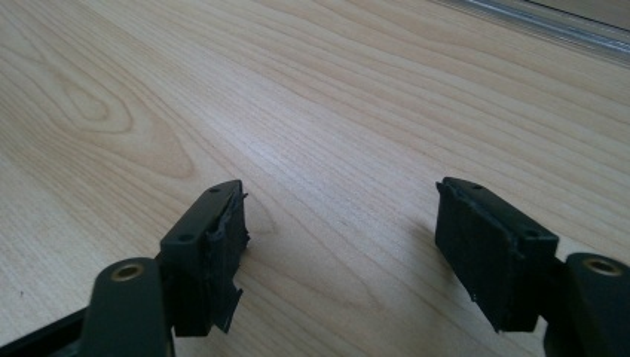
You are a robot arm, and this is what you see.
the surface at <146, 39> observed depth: 6 in
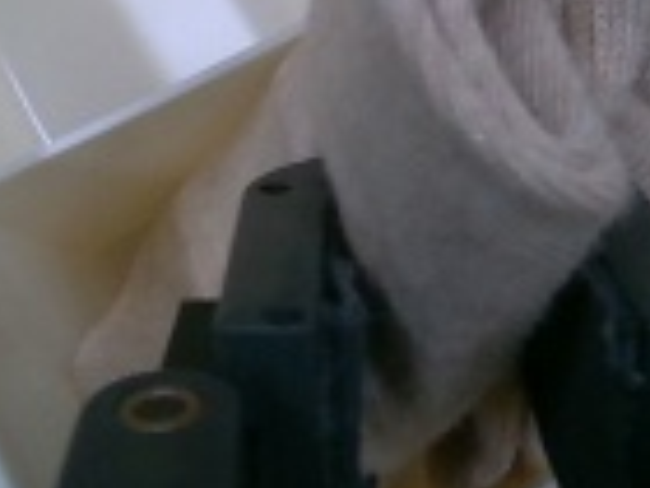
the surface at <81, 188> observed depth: 5 in
